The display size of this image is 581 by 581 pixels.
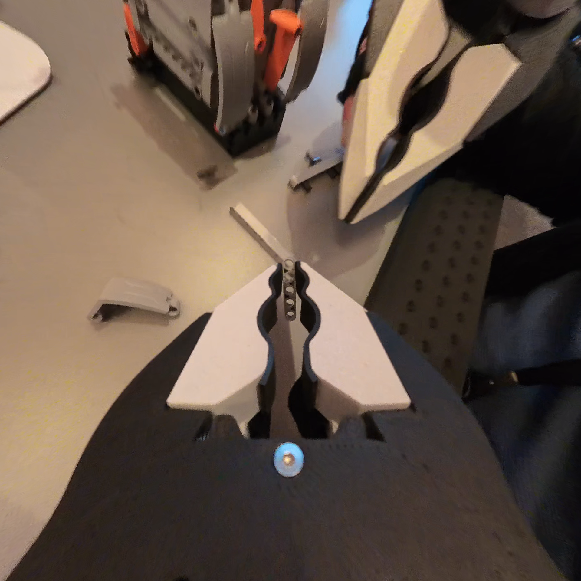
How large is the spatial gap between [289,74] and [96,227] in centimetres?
23.3

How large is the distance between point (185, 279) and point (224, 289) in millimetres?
26

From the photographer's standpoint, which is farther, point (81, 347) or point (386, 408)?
point (81, 347)

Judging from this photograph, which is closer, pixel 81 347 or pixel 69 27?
pixel 81 347

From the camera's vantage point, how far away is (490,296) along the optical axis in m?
0.24

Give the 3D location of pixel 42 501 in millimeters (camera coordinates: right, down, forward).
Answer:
(-119, 101, 117)

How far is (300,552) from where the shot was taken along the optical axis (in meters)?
0.04

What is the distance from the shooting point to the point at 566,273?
0.647 feet

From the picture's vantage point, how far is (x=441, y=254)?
0.22 metres

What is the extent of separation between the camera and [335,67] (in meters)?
0.27

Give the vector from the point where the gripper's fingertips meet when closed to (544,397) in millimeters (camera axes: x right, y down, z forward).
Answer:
(169, 86, 10)

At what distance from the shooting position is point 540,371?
166 millimetres

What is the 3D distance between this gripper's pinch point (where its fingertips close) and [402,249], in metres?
0.12

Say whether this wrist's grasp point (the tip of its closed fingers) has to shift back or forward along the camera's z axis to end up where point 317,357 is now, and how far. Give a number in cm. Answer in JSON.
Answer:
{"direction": "back", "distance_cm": 7.6}

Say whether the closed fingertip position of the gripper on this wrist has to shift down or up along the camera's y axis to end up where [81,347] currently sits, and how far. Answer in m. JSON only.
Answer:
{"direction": "down", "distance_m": 0.048}

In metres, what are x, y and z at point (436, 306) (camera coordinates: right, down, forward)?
(0.120, 0.013, 0.200)

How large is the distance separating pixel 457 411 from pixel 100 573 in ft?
0.25

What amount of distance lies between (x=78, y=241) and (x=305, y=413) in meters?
0.18

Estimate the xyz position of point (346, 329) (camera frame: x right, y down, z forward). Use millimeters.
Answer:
(20, 14, 87)

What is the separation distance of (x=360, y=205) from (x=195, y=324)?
0.10 m

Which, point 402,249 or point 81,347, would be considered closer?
point 81,347

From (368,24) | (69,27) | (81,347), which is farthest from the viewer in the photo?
(69,27)

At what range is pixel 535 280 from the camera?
8.44 inches

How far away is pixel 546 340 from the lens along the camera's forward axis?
0.18 metres

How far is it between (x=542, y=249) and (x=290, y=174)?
0.771 feet

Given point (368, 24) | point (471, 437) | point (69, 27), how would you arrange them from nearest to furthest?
point (471, 437), point (368, 24), point (69, 27)

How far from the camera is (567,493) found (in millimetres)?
137
